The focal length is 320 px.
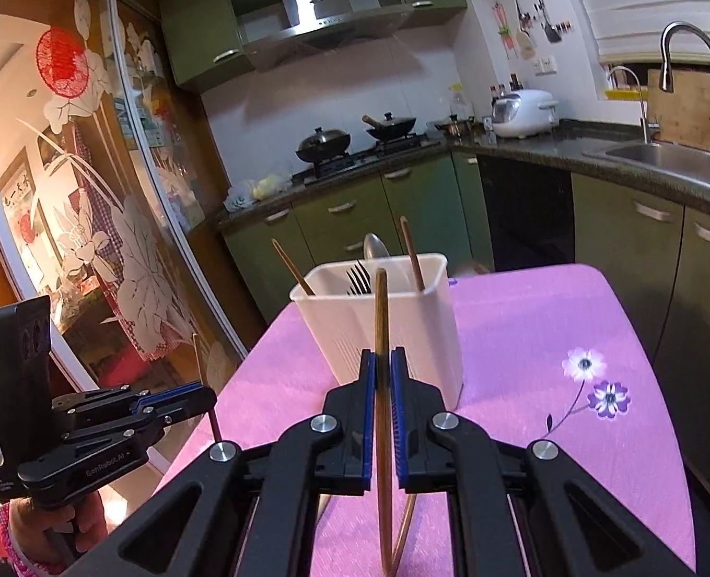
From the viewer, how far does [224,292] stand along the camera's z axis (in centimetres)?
150.9

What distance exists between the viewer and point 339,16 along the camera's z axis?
1221mm

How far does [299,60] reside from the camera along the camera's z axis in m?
1.698

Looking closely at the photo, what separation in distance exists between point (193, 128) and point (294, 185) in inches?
30.50

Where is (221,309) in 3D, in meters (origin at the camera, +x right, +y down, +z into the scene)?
(-0.592, 0.093, 1.337)

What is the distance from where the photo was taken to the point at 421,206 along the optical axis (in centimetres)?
165.7

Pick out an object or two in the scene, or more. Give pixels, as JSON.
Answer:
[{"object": "lighter chopstick", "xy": [380, 314]}]

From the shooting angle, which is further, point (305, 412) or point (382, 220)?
point (382, 220)

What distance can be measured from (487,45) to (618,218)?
1.471 m

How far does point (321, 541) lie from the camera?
0.226 m

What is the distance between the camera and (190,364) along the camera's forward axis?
3.168 ft

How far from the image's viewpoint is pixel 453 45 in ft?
5.572

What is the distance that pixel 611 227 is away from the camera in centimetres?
65.7

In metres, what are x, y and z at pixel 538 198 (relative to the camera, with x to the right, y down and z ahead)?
(0.641, -0.319, 0.971)

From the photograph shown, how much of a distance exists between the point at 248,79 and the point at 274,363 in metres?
1.998

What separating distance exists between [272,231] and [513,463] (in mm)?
1643

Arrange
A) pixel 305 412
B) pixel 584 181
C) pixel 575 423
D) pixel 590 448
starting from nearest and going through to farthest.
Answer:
pixel 590 448, pixel 575 423, pixel 305 412, pixel 584 181

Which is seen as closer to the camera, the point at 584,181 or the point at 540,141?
the point at 584,181
